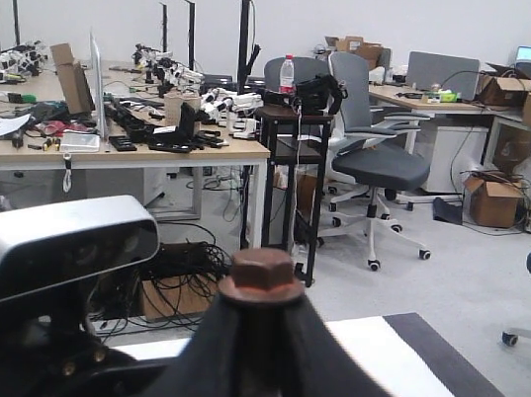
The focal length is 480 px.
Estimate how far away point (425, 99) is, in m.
3.447
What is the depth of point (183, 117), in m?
1.815
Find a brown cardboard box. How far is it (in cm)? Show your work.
Pixel: (183, 297)
Endpoints: (176, 276), (181, 312)
Size in the image = √((181 - 176)² + (312 - 276)²) = 36 px
Real size ≈ 14.3 cm
Distance = focal length × real size / size in the image = 480 × 14.3 / 36 = 190.7 cm
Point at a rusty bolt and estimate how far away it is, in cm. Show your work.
Pixel: (262, 277)
Endpoints: (261, 249), (261, 303)
Size in the image = 303 - 249 = 54 px
Real size ≈ 1.2 cm
Distance = focal length × real size / size in the image = 480 × 1.2 / 54 = 10.7 cm
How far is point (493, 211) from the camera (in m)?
3.106
